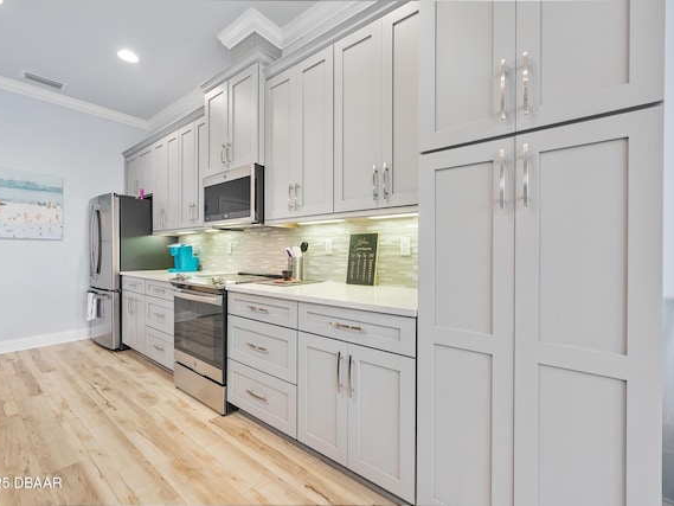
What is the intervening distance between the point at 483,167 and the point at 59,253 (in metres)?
4.55

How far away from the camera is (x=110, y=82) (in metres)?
3.40

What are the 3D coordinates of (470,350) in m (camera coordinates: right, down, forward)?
(0.49, 0.36, 1.17)

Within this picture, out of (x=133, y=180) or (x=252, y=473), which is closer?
(x=252, y=473)

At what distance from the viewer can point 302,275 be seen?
2513 millimetres

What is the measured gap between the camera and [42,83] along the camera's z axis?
3.44m

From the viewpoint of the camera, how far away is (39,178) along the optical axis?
3598 mm

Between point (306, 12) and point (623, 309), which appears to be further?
point (306, 12)

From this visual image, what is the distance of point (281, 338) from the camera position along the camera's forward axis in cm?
182

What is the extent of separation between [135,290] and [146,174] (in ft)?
4.84

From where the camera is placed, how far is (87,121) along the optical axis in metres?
3.94

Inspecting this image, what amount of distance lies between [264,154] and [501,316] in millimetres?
1994

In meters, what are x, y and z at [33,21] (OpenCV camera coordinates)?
(-2.33, -1.78, 2.53)

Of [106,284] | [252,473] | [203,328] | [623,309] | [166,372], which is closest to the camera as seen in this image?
[623,309]

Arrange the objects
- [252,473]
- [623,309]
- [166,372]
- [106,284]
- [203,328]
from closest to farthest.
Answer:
1. [623,309]
2. [252,473]
3. [203,328]
4. [166,372]
5. [106,284]

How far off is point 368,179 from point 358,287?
69cm

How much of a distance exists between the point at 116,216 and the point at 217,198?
1.55 m

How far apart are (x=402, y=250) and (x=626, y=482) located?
1353 millimetres

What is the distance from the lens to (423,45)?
1298 mm

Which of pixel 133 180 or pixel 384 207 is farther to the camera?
pixel 133 180

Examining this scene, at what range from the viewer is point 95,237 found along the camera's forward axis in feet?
12.3

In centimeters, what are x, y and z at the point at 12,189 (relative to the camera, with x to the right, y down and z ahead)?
(-338, -67, 344)

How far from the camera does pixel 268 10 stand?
2.35 meters
